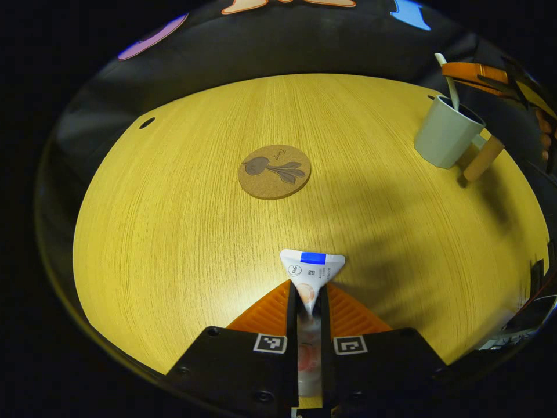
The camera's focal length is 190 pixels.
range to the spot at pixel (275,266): 162 mm
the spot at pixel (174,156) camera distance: 265 mm
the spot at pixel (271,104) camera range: 303 mm
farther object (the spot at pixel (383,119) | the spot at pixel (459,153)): the spot at pixel (383,119)
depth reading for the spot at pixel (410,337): 46 mm
